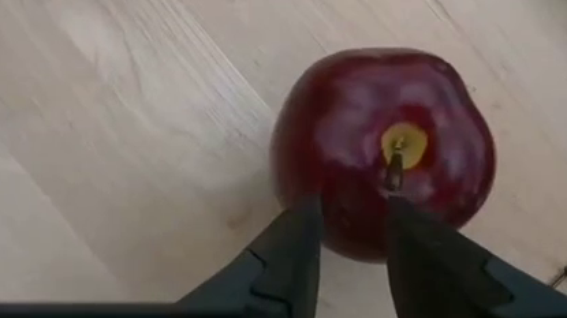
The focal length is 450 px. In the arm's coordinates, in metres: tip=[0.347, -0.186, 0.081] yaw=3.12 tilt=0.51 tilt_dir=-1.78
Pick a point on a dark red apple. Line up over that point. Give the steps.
Dark red apple: at (381, 148)
Going straight down, the gripper lands at: (349, 209)
Offset right in the image ≈ 0.009 m
Offset up in the image ≈ 0.017 m
Image right, in the arm's axes = (cos(yaw), sin(yaw)) = (cos(3.12), sin(3.12)) = (-1.000, 0.022)
Image up, in the arm's axes = (-sin(yaw), cos(yaw)) = (-0.022, -1.000)
Move = offset right · image right + offset up · image up = 0.009 · (-1.000, 0.022) + 0.017 · (-0.022, -1.000) = (-0.009, -0.017) m
Goal = tip + move = (0.347, -0.186) + (-0.009, -0.017) = (0.338, -0.203) m
Distance to move = √((-0.009)² + (-0.017)²) = 0.019 m
Already lined up (within 0.02 m)? 0.019 < 0.02, so yes
